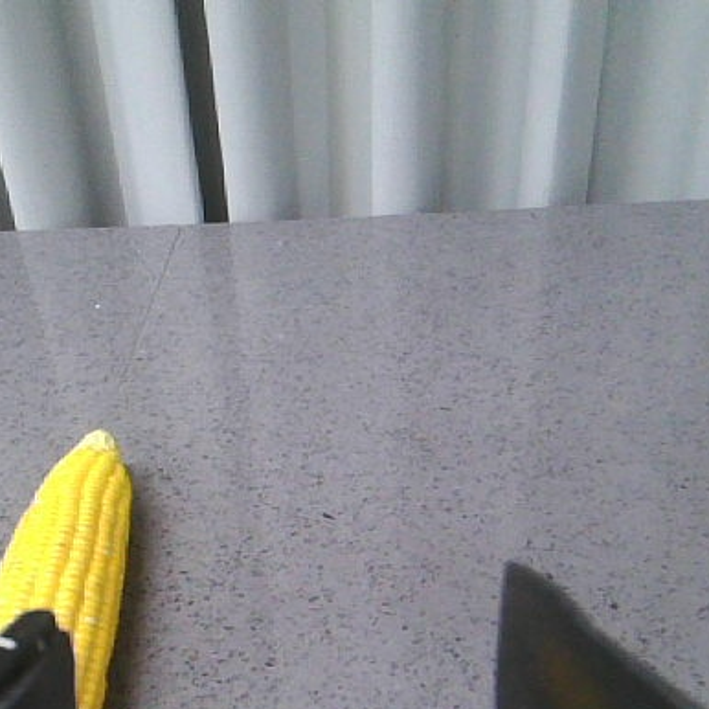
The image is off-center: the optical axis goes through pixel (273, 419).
camera frame (x right, y up, z backward): where is the corn relative to the fingertip point, in centimetres?
=> [-8.1, -2.3, -21.8]
